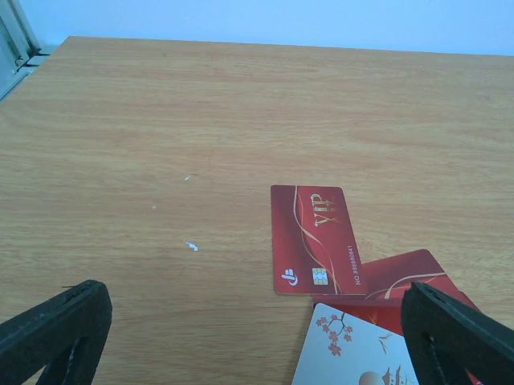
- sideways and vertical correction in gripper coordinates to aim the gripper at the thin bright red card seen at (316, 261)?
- right by 1.4 inches, down by 2.1 inches
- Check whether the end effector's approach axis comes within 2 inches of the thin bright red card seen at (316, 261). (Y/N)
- N
